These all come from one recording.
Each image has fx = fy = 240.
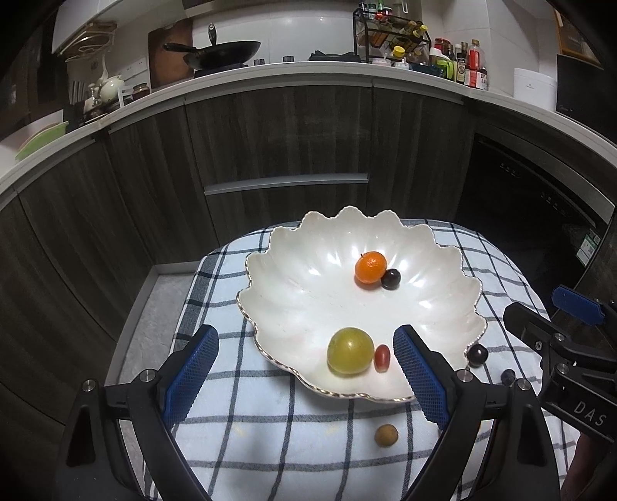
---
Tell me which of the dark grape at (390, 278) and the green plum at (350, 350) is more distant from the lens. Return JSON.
{"value": "dark grape"}
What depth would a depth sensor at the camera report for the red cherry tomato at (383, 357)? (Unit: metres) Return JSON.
{"value_m": 0.224}
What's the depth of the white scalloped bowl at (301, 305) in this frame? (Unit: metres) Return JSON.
{"value_m": 0.301}
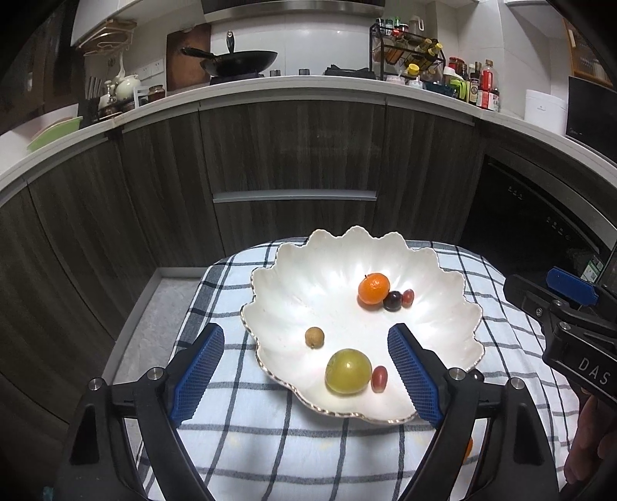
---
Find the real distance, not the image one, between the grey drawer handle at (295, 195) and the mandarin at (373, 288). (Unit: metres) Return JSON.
{"value_m": 0.571}
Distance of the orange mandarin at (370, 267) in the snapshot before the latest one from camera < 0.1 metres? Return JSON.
{"value": false}
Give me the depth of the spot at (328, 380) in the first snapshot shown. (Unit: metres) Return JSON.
{"value_m": 0.213}
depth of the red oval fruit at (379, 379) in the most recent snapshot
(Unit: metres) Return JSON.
{"value_m": 0.222}
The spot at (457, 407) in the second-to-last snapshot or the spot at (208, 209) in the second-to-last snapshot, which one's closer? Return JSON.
{"value": "spot at (457, 407) in the second-to-last snapshot"}
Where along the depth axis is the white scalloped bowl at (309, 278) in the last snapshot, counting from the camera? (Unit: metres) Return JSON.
{"value_m": 0.339}
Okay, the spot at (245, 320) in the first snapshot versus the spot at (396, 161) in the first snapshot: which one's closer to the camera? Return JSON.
{"value": "spot at (245, 320) in the first snapshot"}
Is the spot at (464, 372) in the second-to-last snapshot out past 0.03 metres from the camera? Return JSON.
{"value": true}
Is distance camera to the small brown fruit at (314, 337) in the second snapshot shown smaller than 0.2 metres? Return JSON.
{"value": false}
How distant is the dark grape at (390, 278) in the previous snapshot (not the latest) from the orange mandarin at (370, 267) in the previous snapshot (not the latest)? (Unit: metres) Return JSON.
{"value_m": 0.036}
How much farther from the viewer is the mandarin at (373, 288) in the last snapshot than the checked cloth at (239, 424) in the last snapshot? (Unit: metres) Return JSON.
{"value_m": 0.100}
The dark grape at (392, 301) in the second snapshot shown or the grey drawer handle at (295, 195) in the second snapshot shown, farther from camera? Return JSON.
{"value": "grey drawer handle"}
